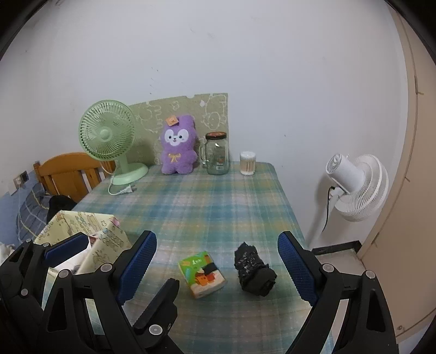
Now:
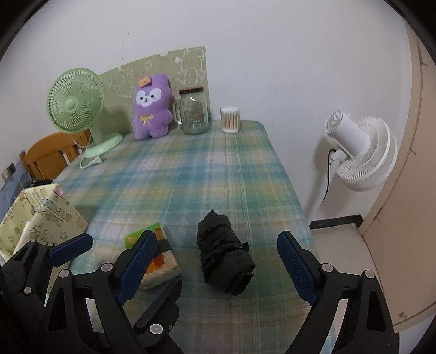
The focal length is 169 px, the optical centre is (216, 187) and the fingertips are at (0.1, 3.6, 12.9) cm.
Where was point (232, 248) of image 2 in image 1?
[261, 267]
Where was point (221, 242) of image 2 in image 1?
[253, 263]
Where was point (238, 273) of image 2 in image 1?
[266, 282]
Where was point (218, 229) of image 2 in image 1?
[250, 255]
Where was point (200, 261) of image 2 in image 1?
[238, 277]
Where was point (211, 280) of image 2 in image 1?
[247, 288]
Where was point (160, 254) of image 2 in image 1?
[211, 272]
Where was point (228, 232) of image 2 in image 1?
[256, 257]
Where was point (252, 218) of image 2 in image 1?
[270, 247]
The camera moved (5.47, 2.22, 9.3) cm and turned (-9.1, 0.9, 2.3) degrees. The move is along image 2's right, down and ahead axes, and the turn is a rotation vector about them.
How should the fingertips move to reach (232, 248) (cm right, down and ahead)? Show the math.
Match in image 1: (261, 267)
Lens distortion: too large to triangulate
Depth by eye ≈ 15.8 cm
Right of the camera ≈ 1.5 cm
Down from the camera ≈ 6.1 cm
From the fingertips = (right, down, depth) - fingertips = (1.5, 6.1, 15.8) - (0.1, 3.6, 12.9) = (1.4, 2.5, 2.9) cm
Between the fingers? no
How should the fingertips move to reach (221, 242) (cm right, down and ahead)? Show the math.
Match in image 1: (253, 263)
Lens distortion: too large to triangulate
Depth by eye ≈ 17.2 cm
Right of the camera ≈ 0.6 cm
Down from the camera ≈ 5.8 cm
From the fingertips = (right, down, depth) - fingertips = (0.6, 5.8, 17.2) - (0.1, 3.6, 12.9) = (0.5, 2.2, 4.3) cm
Between the fingers? no
